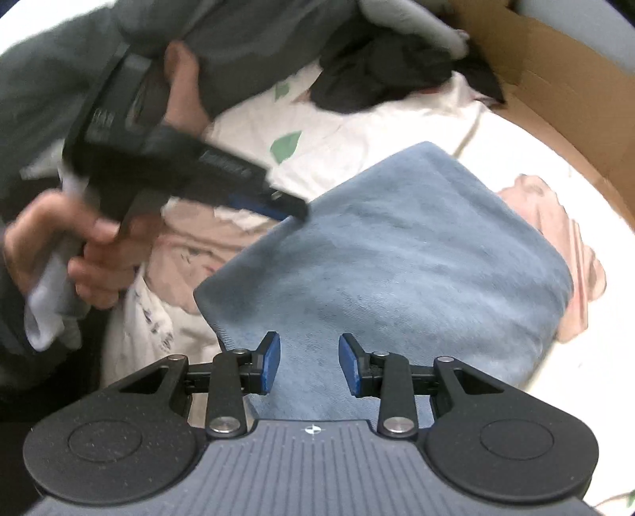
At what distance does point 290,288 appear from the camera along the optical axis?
0.257 meters

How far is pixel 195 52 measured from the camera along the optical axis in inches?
17.80

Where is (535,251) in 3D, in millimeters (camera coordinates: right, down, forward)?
(234, -18, 246)

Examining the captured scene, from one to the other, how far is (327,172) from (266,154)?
12.0 centimetres

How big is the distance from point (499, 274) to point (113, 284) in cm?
32.9

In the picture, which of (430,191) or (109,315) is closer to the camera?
(430,191)

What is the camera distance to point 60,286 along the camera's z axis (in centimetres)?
14.6

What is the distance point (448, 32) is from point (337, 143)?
1.255ft

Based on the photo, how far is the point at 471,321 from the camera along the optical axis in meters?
0.231

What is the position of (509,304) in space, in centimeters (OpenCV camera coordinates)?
(19.0, 3.5, 23.9)

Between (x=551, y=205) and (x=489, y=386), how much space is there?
0.409 m

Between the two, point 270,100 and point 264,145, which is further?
point 270,100

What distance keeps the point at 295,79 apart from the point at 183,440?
67.4 cm

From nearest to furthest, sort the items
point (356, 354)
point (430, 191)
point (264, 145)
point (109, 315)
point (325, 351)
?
point (356, 354)
point (325, 351)
point (430, 191)
point (109, 315)
point (264, 145)

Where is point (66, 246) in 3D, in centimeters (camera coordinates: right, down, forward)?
(-16.5, -1.4, 14.5)

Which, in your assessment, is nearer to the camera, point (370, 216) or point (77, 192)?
point (77, 192)

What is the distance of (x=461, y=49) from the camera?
0.447 meters

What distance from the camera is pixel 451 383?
71 millimetres

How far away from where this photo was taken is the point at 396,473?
0.042m

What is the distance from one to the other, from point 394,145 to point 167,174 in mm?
362

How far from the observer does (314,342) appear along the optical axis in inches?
9.21

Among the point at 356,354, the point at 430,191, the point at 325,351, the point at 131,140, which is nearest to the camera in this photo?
the point at 356,354

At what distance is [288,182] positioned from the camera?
16.07 inches
